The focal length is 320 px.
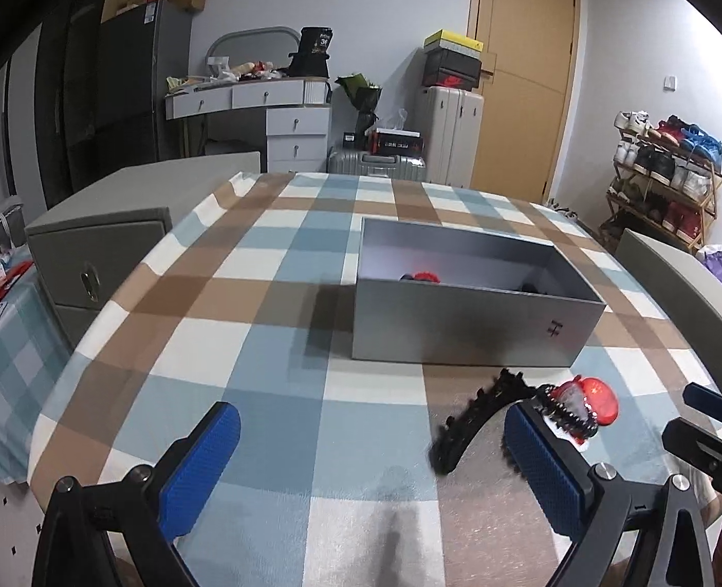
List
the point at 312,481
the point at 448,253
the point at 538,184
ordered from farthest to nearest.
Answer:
the point at 538,184 → the point at 448,253 → the point at 312,481

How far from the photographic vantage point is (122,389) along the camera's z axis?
0.165 meters

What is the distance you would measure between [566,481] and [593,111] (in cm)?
263.0

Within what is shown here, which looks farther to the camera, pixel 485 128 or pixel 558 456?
pixel 485 128

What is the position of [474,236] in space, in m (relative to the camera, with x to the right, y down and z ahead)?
(0.097, -0.050, 0.257)

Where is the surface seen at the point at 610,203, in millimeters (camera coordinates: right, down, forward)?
(1432, -555, 1358)

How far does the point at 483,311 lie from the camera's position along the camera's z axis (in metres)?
0.184

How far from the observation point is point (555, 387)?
17.7 cm

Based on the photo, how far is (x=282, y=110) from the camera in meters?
1.446

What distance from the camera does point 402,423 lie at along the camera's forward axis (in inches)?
6.72

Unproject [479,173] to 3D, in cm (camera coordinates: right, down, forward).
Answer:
(87.9, -91.4, 214.3)

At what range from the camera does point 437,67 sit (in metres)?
1.418

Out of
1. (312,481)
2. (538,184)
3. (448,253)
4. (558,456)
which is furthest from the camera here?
(538,184)

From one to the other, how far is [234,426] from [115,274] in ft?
1.425

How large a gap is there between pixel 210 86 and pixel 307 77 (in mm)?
543

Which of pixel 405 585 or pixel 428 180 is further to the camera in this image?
pixel 428 180

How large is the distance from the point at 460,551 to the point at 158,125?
209.4cm

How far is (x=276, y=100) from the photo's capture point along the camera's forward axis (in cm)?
139.5

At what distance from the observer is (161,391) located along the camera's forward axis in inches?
6.72

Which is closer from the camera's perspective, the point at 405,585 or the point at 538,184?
the point at 405,585

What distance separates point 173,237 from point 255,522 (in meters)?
0.322

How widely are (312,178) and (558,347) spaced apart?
1.738 ft

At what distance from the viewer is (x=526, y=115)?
185.1cm
